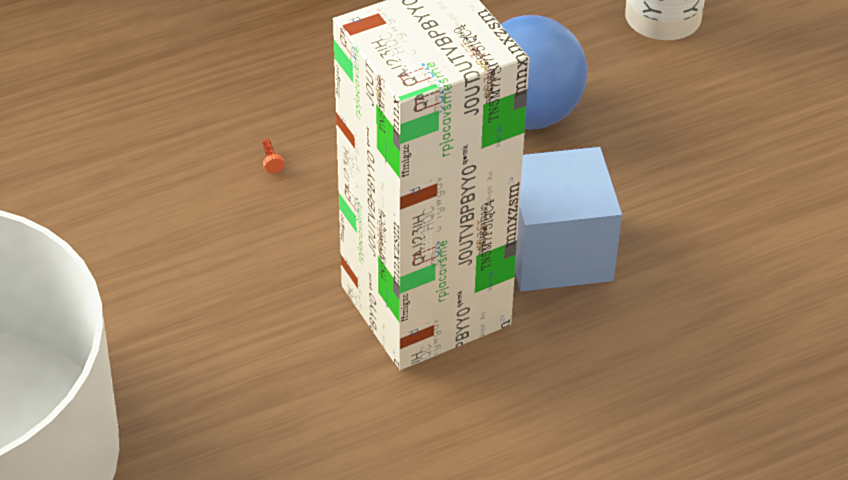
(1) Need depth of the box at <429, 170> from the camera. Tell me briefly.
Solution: The camera is 34.3 inches from the box at <429, 170>.
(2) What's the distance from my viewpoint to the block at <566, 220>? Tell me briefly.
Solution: Its depth is about 38.3 inches.
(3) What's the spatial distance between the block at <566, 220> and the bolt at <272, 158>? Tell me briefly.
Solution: 7.4 inches
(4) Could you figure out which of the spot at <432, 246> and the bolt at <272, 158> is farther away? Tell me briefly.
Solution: The bolt at <272, 158> is deeper.
